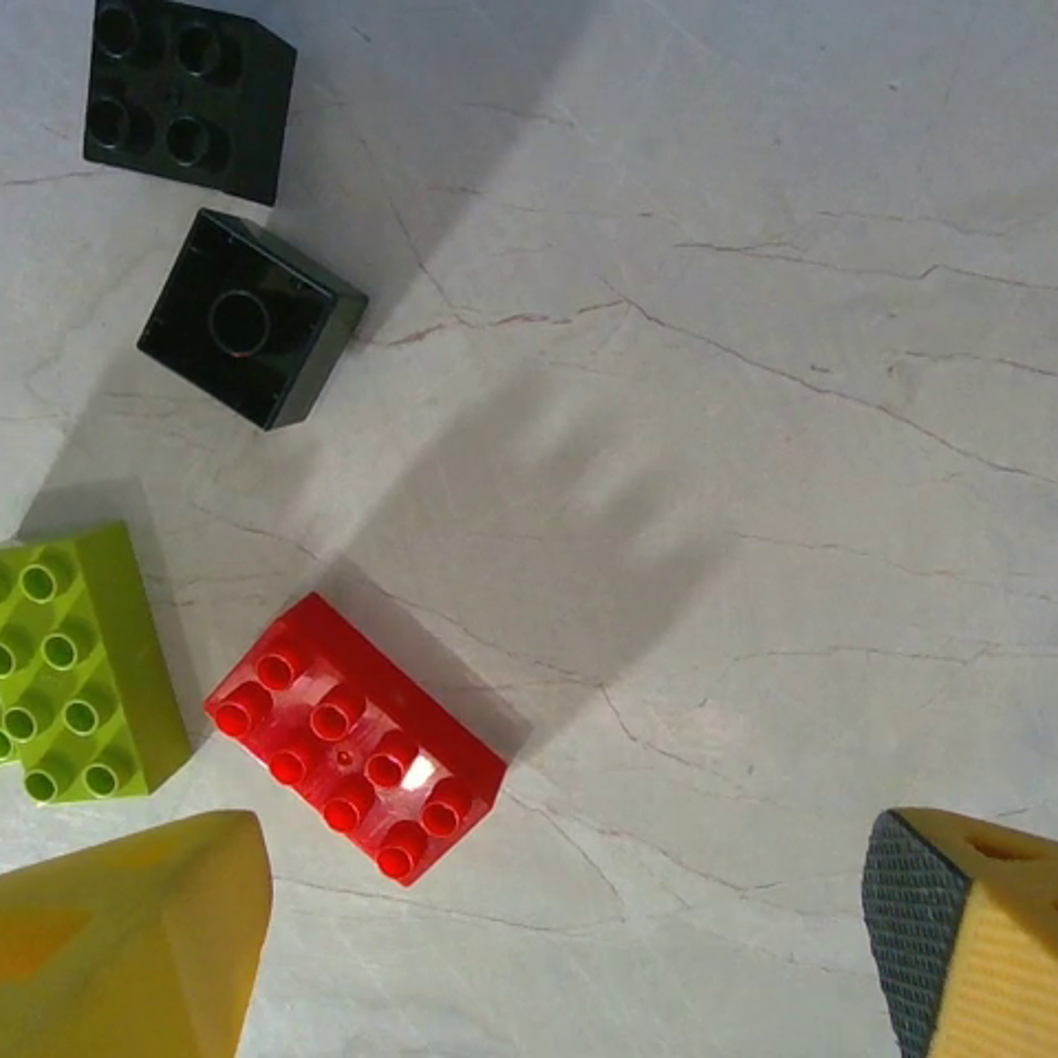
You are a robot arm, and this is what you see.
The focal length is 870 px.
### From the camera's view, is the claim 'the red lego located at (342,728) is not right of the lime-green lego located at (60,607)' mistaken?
Yes.

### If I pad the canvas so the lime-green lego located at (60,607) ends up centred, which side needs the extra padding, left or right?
Left.

